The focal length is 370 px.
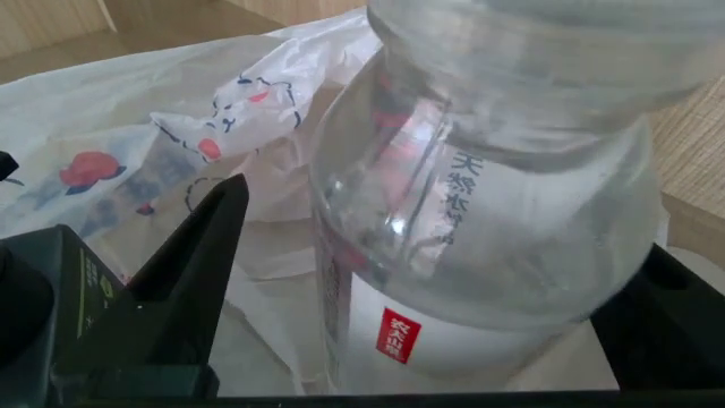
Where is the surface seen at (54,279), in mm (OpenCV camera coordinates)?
(-85, 22, 102)

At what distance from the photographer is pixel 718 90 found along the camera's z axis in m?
0.186

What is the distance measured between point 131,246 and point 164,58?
0.107 meters

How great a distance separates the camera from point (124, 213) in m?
0.214

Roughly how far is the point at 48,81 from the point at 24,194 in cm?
6.8

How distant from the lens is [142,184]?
0.215m

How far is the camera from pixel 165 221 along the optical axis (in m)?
0.224

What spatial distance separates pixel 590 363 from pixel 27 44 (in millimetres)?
492

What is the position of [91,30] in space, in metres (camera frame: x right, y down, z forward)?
(-0.260, -0.164, 0.356)

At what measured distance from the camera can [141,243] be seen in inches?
8.33

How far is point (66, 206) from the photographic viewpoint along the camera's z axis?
193mm

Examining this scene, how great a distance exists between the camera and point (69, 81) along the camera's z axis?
156 mm

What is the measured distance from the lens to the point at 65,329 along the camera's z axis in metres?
0.096

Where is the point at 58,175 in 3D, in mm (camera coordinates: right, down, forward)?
(-159, -13, 193)

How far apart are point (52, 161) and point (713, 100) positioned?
34.5 cm

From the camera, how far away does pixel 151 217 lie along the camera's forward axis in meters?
0.225
